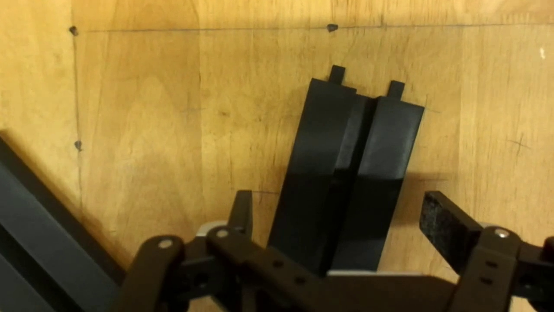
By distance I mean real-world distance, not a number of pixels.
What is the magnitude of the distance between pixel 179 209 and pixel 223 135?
0.053 meters

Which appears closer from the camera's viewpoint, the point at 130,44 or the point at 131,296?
the point at 131,296

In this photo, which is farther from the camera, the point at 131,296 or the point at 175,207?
the point at 175,207

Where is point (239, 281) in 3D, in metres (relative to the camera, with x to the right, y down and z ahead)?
(-0.012, 0.039, 0.099)

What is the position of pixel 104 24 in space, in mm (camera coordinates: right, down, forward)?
(-101, -78, 186)

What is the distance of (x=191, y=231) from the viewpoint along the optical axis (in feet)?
0.637

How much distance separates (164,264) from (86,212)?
0.425ft

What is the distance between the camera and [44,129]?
19.1 centimetres

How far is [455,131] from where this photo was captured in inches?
7.41

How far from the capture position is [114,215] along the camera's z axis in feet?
0.637

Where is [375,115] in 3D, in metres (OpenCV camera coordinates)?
(0.054, -0.024, 0.177)

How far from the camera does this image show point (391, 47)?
0.607ft

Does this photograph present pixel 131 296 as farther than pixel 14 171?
No

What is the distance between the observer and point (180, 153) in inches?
7.49

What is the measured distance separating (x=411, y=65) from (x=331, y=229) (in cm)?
10.6

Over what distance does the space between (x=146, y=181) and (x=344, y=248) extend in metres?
0.124

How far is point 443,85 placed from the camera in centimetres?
18.6

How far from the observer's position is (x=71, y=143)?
0.191 metres

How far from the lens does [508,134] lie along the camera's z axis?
0.188 m

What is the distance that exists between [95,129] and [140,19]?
70 millimetres

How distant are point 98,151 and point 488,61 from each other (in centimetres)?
23.7
